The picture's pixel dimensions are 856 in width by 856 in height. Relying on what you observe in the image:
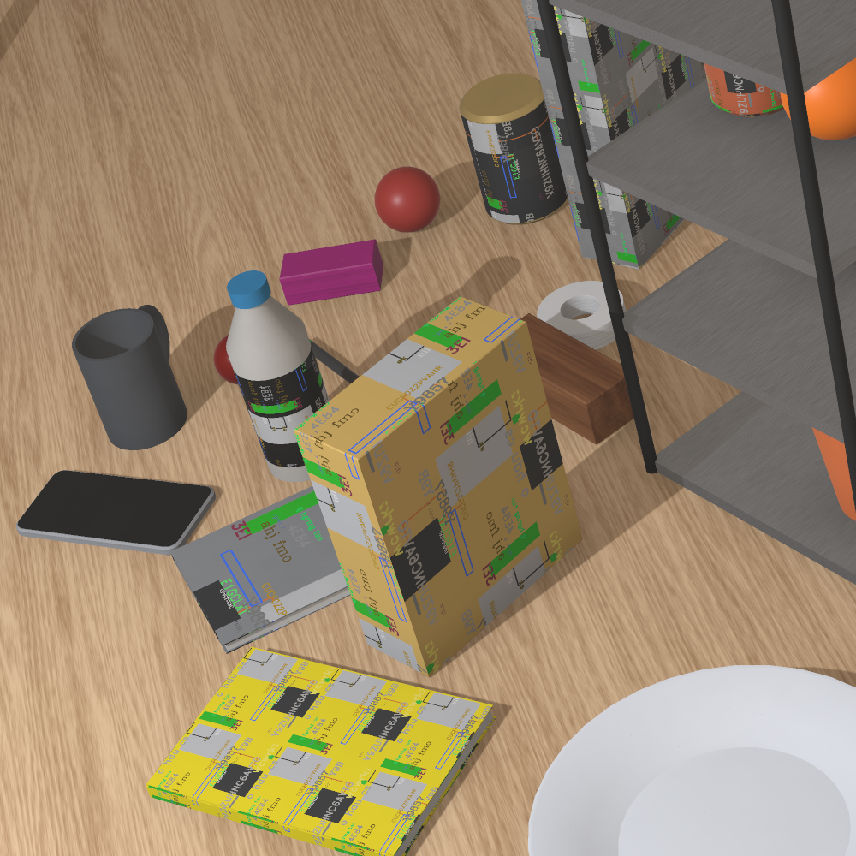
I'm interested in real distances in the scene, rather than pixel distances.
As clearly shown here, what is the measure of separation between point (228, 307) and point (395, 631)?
50.5cm

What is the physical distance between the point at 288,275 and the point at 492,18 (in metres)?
0.458

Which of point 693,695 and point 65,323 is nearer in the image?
point 693,695

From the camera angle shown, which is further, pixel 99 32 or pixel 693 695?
pixel 99 32

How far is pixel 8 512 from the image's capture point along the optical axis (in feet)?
6.199

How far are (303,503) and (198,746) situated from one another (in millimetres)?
248

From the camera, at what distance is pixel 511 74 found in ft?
6.609

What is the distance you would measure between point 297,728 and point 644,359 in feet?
1.434

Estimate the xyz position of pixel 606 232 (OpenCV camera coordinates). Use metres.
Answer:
(0.145, -0.159, 1.938)

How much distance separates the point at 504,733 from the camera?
5.162 feet

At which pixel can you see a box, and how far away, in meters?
(442, 484), 1.576 meters

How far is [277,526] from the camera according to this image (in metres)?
1.782

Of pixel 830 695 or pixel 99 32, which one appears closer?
pixel 830 695

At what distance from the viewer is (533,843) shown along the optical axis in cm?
146.0

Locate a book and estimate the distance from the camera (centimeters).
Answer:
[323, 754], 158.1 centimeters

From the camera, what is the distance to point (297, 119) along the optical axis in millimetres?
2264

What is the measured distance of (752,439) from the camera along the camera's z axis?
1730 mm

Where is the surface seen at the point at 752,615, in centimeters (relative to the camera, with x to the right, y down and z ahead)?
(21.8, 12.6, 160.4)

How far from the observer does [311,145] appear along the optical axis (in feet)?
7.287
